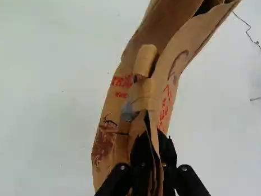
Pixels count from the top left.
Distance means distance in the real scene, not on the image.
What's the straight distance from pixel column 12, row 180 over to pixel column 45, row 192? Reply in plain English.
Answer: Pixel column 12, row 180 and pixel column 45, row 192 are 16.4 cm apart.
Depth to pixel column 12, row 180, please. Reply in plain English.
Answer: The estimated depth of pixel column 12, row 180 from the camera is 68.8 cm.
Find the distance between pixel column 43, row 46 and the camera. Reply in plain English.
Answer: In camera coordinates, pixel column 43, row 46 has a depth of 101.5 cm.
Of pixel column 116, row 42 and pixel column 208, row 178, which lies nearer to the camera? Reply in plain English.
Answer: Measured from the camera, the closer of pixel column 116, row 42 and pixel column 208, row 178 is pixel column 208, row 178.
Give me the depth of pixel column 31, row 7. Reply in plain English.
Answer: Looking through the camera, pixel column 31, row 7 is about 113.1 cm away.
How far does pixel column 45, row 192 lie from the point of view of this shot? Reply in plain English.
Answer: The camera sees pixel column 45, row 192 at a depth of 68.1 cm.
Now find how far pixel column 208, row 178 is from pixel column 43, row 46. Reply in plain English.
Answer: As the crow flies, pixel column 43, row 46 to pixel column 208, row 178 is 141.2 cm.
If I'm looking through this camera, how far away is pixel column 89, row 192? Reply in plain English.
Answer: Pixel column 89, row 192 sits 69.8 cm from the camera.
